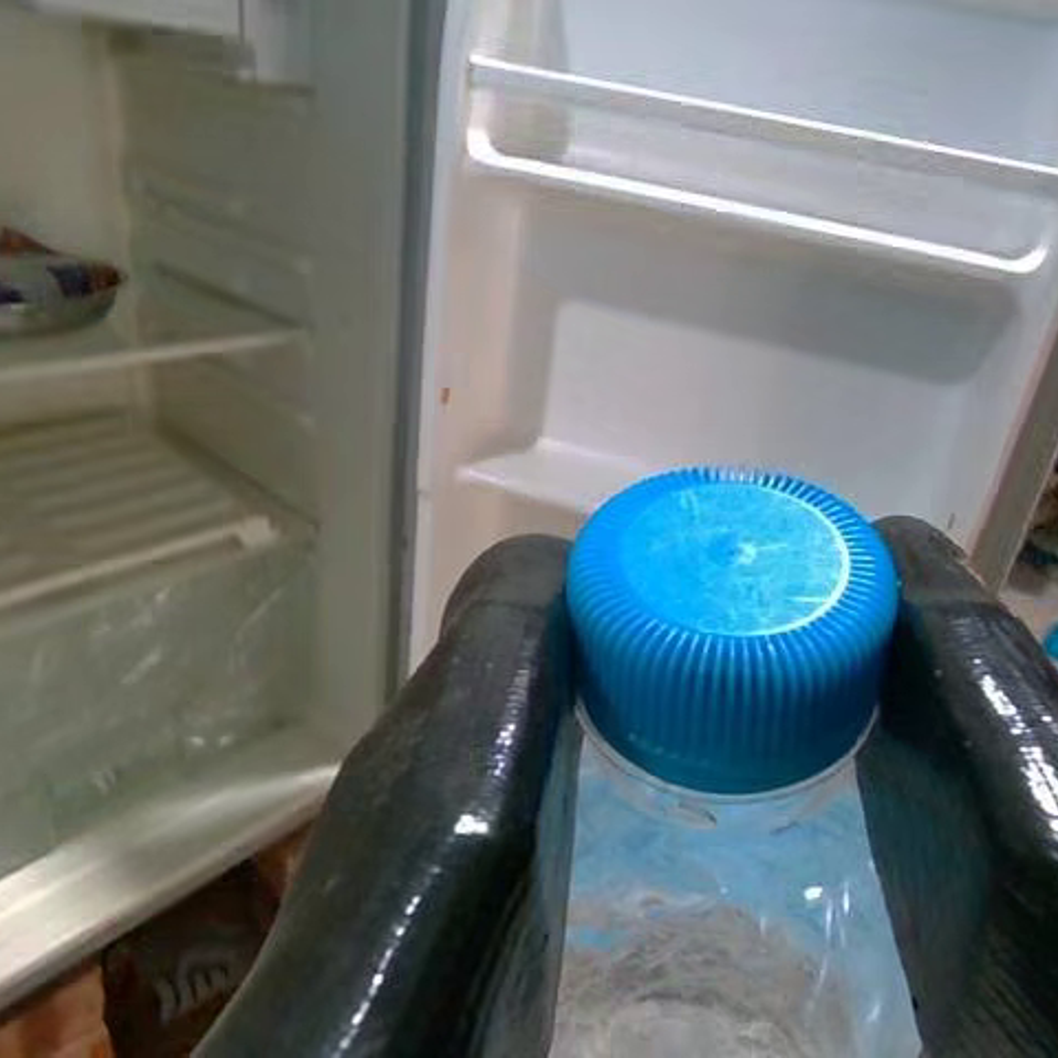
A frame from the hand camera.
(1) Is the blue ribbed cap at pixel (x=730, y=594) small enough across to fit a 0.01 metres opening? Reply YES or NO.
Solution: NO
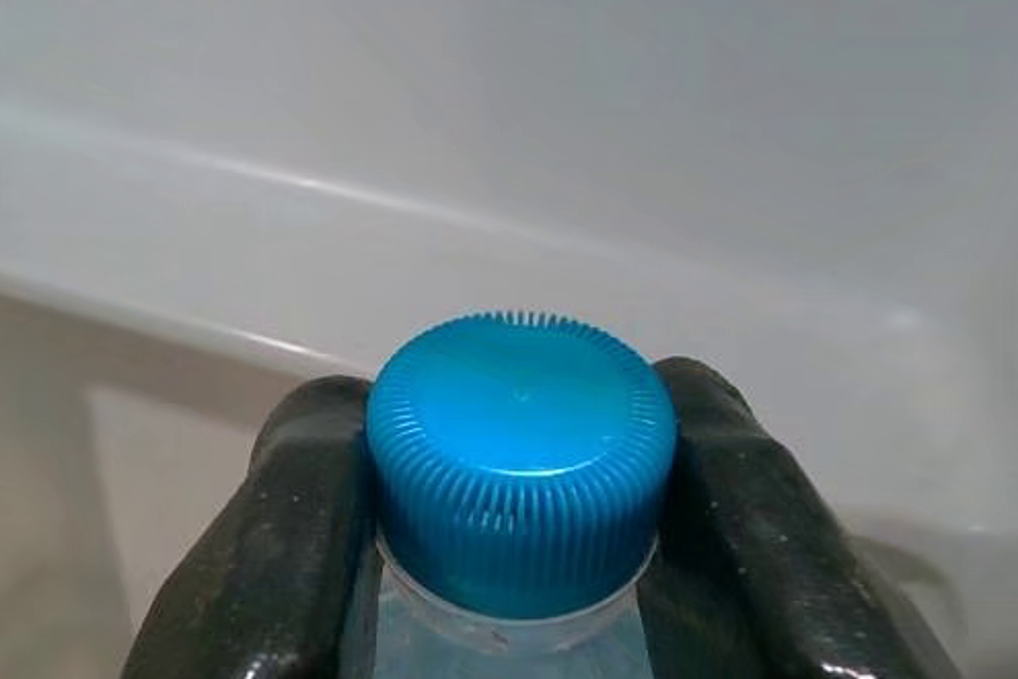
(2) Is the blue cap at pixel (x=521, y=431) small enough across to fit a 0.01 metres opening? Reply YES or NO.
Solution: NO
